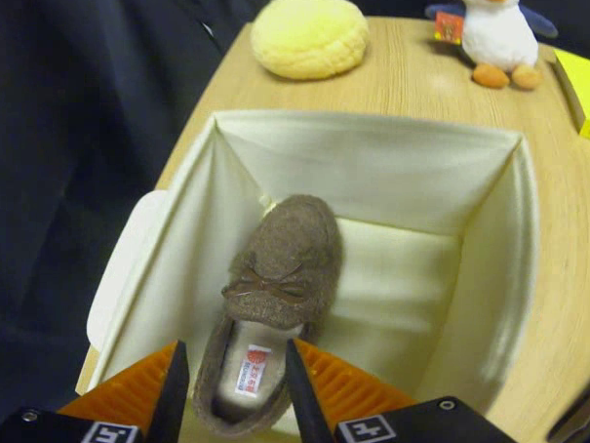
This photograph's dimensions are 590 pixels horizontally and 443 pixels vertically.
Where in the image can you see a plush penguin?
(492,23)

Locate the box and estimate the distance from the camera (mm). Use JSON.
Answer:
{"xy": [478, 242], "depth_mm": 228}

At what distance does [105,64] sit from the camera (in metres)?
0.549

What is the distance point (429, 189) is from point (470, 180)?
0.035m

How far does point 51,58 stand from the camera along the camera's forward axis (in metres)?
0.426

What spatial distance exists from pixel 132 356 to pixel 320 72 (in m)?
0.414

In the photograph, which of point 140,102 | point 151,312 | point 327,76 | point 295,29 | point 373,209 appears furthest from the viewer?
point 140,102

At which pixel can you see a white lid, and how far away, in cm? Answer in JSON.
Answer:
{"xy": [115, 272], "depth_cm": 39.4}

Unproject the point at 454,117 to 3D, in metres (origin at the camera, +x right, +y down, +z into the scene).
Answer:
(0.207, -0.144, 0.347)

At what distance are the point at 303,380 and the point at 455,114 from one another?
382mm

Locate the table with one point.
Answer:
(585,242)

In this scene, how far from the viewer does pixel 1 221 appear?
16.63 inches

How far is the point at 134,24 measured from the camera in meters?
0.527

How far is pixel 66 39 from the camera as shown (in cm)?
43.7

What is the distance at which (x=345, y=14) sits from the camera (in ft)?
1.072

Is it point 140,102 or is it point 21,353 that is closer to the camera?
point 21,353

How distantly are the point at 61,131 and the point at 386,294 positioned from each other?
681 mm

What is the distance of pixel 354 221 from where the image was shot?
316 mm

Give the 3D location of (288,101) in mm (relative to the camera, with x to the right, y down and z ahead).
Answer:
(-4, -190, 419)

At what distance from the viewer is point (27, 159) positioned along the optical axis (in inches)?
17.95

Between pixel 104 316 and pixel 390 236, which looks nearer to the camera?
pixel 390 236
